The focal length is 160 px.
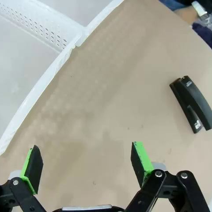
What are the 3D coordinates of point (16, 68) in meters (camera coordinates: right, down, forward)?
(-0.145, -0.062, 0.229)

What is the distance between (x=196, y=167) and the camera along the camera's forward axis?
0.981 feet

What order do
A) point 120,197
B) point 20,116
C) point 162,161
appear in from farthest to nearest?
point 162,161 > point 120,197 > point 20,116

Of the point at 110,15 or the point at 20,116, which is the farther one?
the point at 110,15

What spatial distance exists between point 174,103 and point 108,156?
6.44 inches

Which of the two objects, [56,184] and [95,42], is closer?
[56,184]

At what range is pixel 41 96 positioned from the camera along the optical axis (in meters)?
0.236

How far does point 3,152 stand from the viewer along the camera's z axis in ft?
0.686

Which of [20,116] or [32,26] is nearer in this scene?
[20,116]

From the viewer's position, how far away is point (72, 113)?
246 millimetres

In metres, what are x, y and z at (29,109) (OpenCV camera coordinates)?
(-0.090, 0.004, 0.175)

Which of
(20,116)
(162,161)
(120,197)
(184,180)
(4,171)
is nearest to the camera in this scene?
(184,180)

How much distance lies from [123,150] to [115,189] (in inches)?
2.72

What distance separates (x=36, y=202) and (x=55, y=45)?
23.4cm

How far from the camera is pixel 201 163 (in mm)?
304

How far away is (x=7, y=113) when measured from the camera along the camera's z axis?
0.714ft

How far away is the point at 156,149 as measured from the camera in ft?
0.910

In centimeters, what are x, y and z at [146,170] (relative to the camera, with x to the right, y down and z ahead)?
(2.7, 4.3, 10.0)

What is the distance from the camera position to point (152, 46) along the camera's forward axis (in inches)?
11.96

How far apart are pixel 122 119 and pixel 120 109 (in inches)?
0.70

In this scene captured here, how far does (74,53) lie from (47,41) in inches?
2.03

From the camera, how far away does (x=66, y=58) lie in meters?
0.232

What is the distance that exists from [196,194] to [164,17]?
14.76 inches
